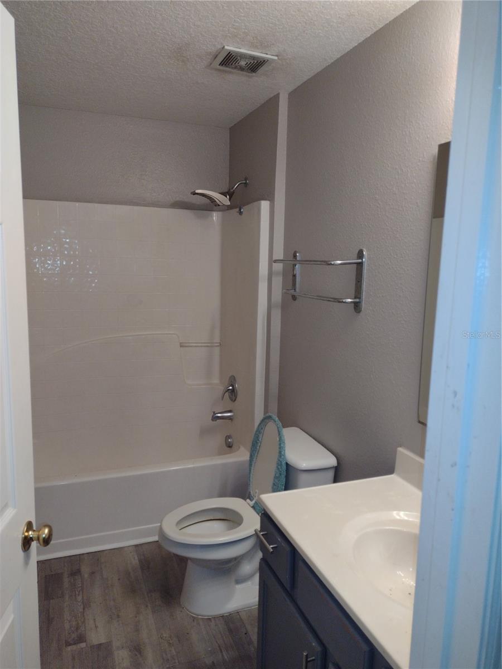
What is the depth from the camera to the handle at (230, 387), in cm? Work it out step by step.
Edges: (234, 375), (228, 399)
Physical span across the line of sight ~ 15.6 cm
Span in the image = sqrt((234 - 228)**2 + (399 - 375)**2) = 25 px
Focal length ~ 520 px
Depth = focal length * physical span / span in the image = 520 * 15.6 / 25 = 324.5 cm
